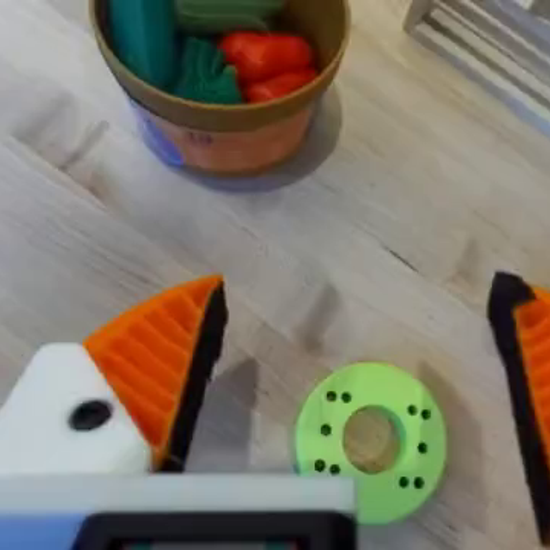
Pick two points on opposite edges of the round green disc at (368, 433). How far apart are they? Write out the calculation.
Actual span ≈ 8.7 cm
Opposite edges: (314, 389), (434, 488)
Apparent span = sqrt((434 - 314)^2 + (488 - 389)^2) = 156 px
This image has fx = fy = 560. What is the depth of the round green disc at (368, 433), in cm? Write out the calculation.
Distance = focal length * actual span / apparent span = 560 * 8.7 / 156 = 31.2 cm
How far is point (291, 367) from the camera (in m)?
0.34
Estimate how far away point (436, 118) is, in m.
0.42
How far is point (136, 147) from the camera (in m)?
0.37
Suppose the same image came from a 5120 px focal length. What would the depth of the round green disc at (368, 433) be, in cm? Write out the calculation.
Distance = focal length * actual span / apparent span = 5120 * 8.7 / 156 = 285.5 cm
